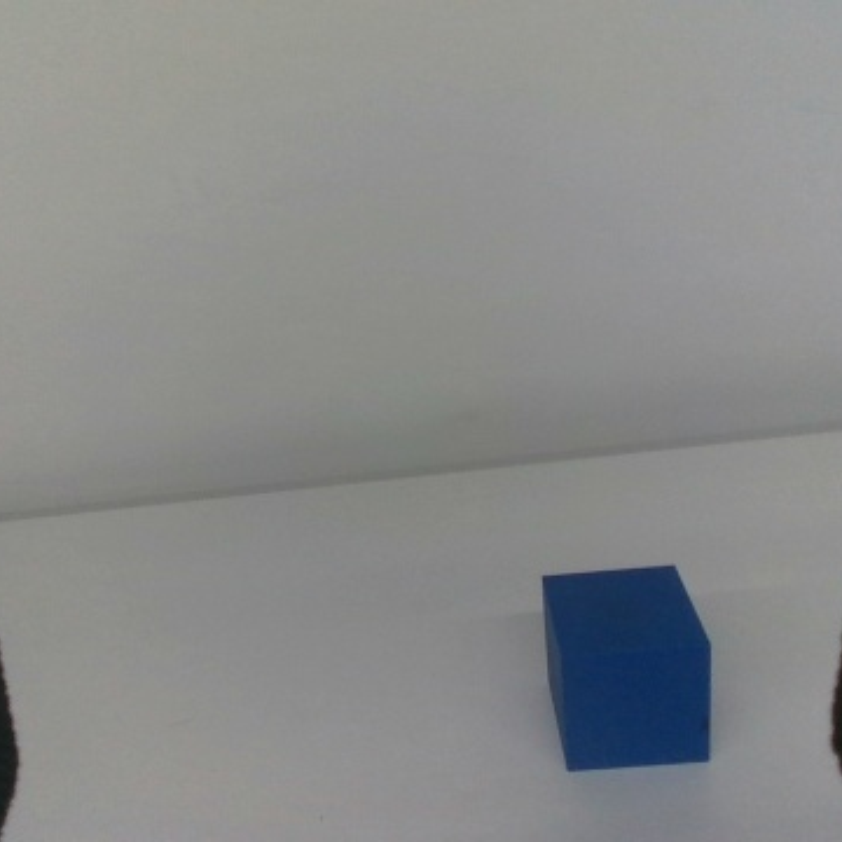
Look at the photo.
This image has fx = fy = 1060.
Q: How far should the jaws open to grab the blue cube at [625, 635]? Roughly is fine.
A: 5 centimetres
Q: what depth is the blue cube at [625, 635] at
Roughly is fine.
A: 36 centimetres
